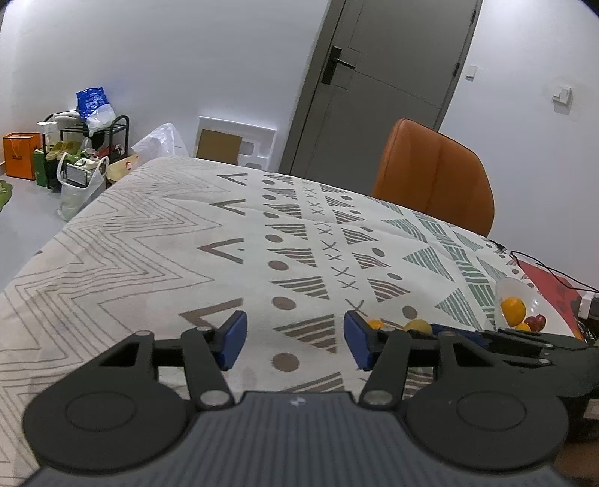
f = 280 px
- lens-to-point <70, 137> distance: 126.6 centimetres
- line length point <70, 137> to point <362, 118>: 189.3 centimetres
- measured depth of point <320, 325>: 20.5 centimetres
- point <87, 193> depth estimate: 113.4 centimetres
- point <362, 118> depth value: 147.3 centimetres
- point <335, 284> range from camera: 24.9 centimetres
